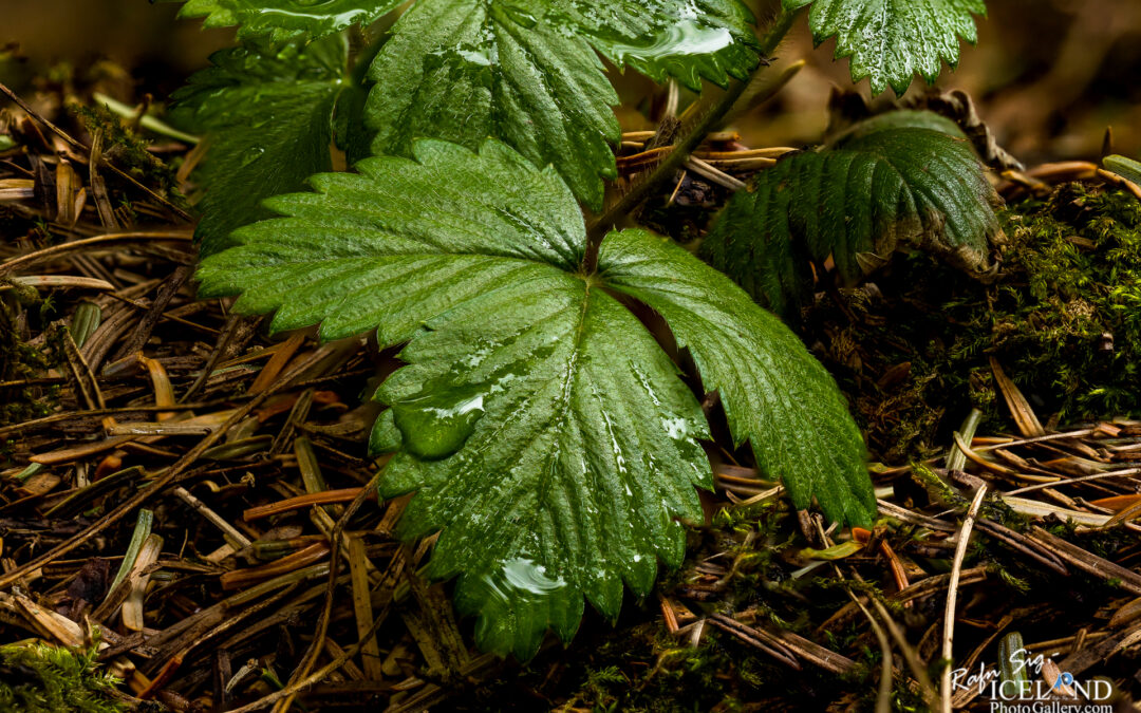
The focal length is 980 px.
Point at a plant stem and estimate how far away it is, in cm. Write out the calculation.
Position in the image: (684, 144)
Endpoints: (583, 271), (798, 12)
Span in the image = √((798 - 583)² + (271 - 12)²) = 337 px
Actual span ≈ 3.7 cm
Depth = focal length × actual span / span in the image = 980 × 3.7 / 337 = 10.8 cm
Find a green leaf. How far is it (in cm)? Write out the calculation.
Position in the image: (531, 378)
Endpoints: (272, 200), (865, 519)
Span in the image = √((865 - 272)² + (519 - 200)²) = 673 px
Actual span ≈ 5.6 cm
Depth = focal length × actual span / span in the image = 980 × 5.6 / 673 = 8.2 cm
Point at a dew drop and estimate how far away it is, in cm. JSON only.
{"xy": [440, 417], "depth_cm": 7.7}
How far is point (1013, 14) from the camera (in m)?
0.158
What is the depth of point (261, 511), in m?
0.095
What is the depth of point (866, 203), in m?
0.100
